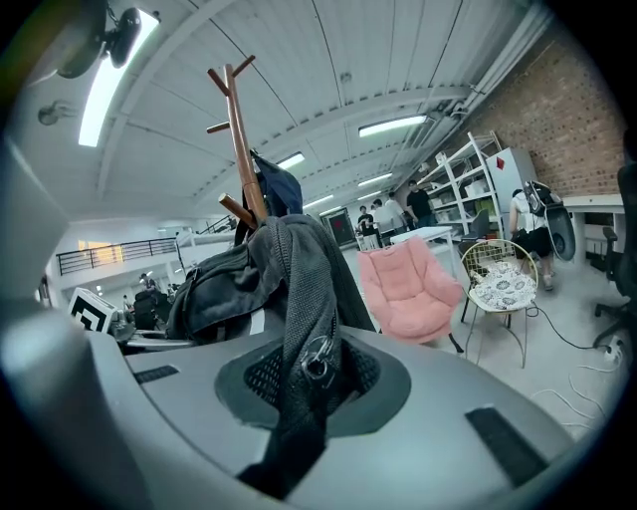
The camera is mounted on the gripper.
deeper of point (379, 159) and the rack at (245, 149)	point (379, 159)
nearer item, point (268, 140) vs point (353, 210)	point (268, 140)
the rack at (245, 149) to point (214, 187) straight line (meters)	3.18
